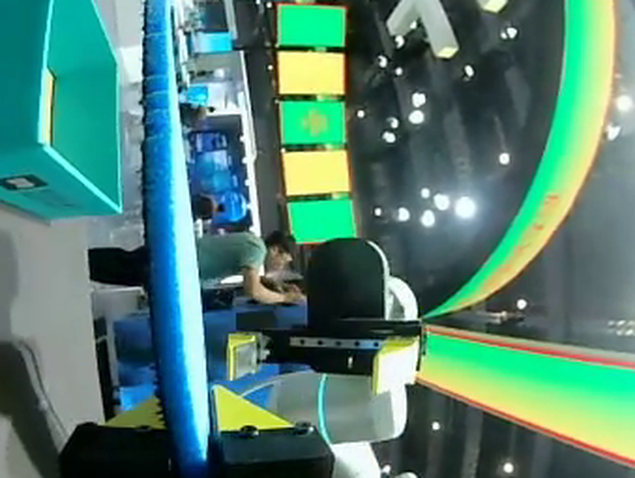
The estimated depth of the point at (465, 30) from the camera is 199.6 in.
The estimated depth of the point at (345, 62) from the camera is 283.0 in.
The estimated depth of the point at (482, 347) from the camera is 185.2 in.
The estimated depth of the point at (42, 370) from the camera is 19.3 in.
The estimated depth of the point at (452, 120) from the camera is 222.6 in.
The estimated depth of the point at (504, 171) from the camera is 190.6 in.
